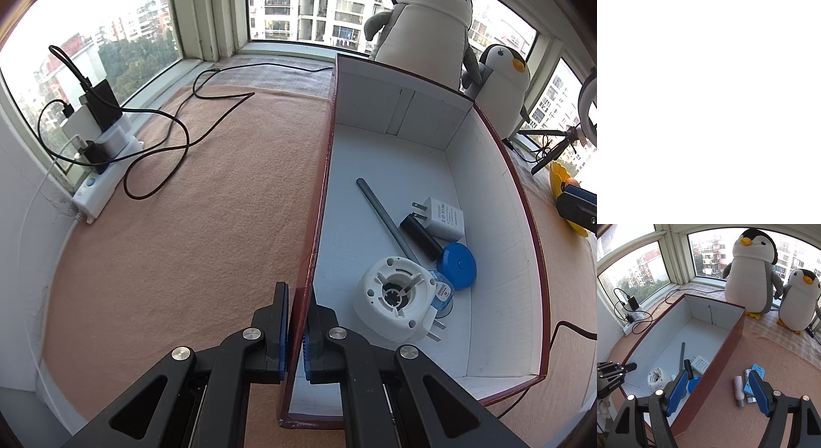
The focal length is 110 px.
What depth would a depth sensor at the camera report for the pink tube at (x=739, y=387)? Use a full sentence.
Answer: The pink tube at (x=739, y=387) sits 202 millimetres from the camera.
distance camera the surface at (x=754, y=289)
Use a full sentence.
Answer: The surface at (x=754, y=289) appears at a camera distance of 277 millimetres.
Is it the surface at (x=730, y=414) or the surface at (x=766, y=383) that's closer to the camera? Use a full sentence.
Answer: Between the surface at (x=766, y=383) and the surface at (x=730, y=414), the nearer to the camera turns out to be the surface at (x=766, y=383).
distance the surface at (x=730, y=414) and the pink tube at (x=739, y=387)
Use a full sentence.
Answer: distance from the surface at (x=730, y=414) to the pink tube at (x=739, y=387) is roughly 67 millimetres
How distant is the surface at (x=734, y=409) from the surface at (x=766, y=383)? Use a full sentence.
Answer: The estimated distance from the surface at (x=734, y=409) to the surface at (x=766, y=383) is 164 millimetres.
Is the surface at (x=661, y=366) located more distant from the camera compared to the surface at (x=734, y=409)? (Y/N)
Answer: Y.
